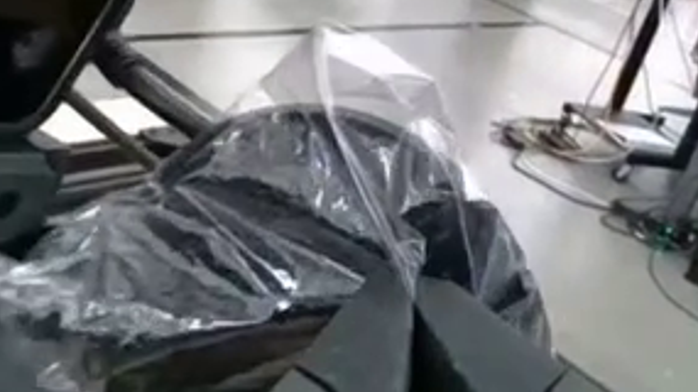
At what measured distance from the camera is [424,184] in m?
0.111

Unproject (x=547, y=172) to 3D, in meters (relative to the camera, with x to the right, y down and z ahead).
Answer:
(0.837, -0.101, 3.394)

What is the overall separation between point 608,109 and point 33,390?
4.030m

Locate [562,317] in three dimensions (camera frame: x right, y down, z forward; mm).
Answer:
(640, 363, 2430)

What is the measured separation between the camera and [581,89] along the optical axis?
4.454m

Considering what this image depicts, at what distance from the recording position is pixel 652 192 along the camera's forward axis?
11.120 feet

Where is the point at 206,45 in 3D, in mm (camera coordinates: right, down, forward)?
(-671, -712, 3718)

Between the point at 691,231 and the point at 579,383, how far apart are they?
3.219 m

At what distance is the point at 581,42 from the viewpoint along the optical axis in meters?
5.111

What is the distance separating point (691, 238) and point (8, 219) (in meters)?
3.160

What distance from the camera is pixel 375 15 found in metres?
4.745

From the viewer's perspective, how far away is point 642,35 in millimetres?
3580

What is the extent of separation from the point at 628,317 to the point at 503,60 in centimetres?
237.2

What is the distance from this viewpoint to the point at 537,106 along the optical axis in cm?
400.5

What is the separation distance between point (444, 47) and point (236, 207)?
4533 millimetres

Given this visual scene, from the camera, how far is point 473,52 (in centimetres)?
456.4

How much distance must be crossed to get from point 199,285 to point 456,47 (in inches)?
181.08

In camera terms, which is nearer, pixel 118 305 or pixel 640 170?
pixel 118 305

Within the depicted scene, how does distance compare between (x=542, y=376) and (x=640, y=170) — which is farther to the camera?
(x=640, y=170)

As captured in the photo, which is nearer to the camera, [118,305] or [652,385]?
[118,305]

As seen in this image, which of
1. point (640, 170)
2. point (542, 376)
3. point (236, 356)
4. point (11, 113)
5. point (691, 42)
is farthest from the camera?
point (691, 42)

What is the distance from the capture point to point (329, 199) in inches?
4.35

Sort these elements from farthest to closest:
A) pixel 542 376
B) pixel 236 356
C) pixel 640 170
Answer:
pixel 640 170 > pixel 236 356 > pixel 542 376
